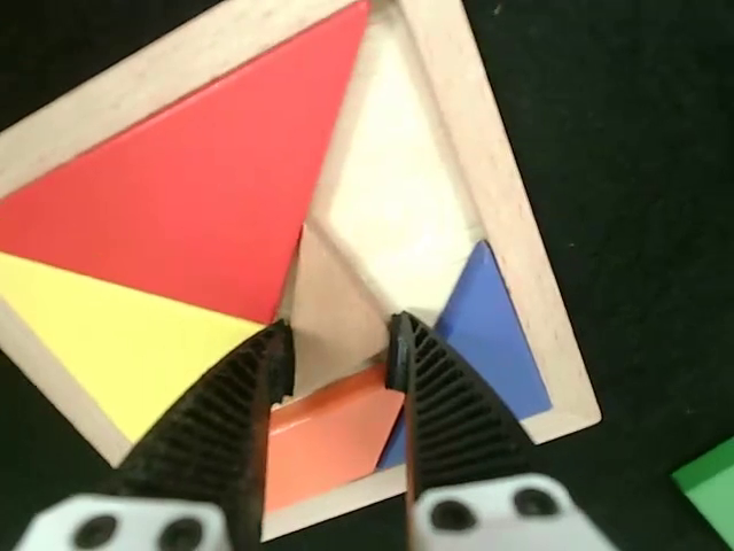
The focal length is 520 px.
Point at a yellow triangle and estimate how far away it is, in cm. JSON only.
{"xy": [133, 347], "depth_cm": 13.5}
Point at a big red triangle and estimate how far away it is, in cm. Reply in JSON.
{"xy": [185, 209], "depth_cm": 11.8}
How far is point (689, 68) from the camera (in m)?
0.11
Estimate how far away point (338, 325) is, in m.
0.13
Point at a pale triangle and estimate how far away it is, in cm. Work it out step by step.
Pixel: (340, 326)
Opposite edges: (293, 310), (379, 306)
Apparent size = sqrt((379 - 293)^2 + (310 - 306)^2) = 86 px
True size ≈ 2.2 cm
Distance = focal length * true size / apparent size = 520 * 2.2 / 86 = 13.3 cm
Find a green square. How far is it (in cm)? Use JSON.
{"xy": [704, 479], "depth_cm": 15.0}
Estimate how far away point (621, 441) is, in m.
0.15
